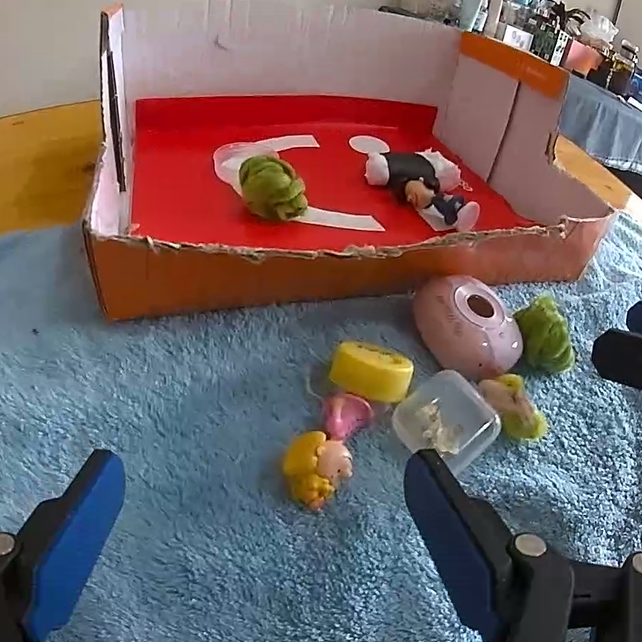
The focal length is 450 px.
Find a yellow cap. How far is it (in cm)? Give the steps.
Location: (364, 370)
Edges: (333, 359), (410, 385)
Span in pixels = √((410 − 333)² + (385 − 359)²) = 81 px
Physical span ≈ 2.8 cm
Distance = focal length × physical span / span in pixels = 450 × 2.8 / 81 = 15.6 cm
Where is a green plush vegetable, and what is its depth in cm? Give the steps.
Location: (272, 187)
Edges: (243, 195), (301, 180)
Span in pixels = √((301 − 243)² + (195 − 180)²) = 60 px
Physical span ≈ 3.1 cm
Distance = focal length × physical span / span in pixels = 450 × 3.1 / 60 = 23.2 cm
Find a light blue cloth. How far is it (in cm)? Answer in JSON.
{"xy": [240, 631], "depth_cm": 10.6}
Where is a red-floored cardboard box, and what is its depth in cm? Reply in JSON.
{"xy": [236, 63], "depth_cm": 27.8}
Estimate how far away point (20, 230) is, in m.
0.224
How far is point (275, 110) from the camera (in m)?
0.308
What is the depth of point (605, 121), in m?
0.748
